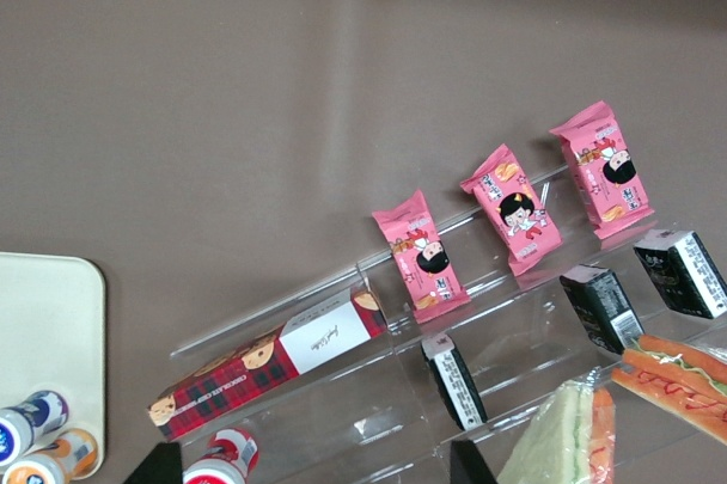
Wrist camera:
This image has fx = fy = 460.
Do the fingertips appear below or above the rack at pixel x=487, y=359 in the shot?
Below
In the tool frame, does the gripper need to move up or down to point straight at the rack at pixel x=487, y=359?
Down
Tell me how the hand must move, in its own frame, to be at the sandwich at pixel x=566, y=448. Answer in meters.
Right: 0.166 metres / down: 0.086 metres / forward: 0.168 metres
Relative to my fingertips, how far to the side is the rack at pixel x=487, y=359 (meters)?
Right: 0.166 metres
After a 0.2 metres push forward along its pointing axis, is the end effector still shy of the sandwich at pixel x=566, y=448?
No
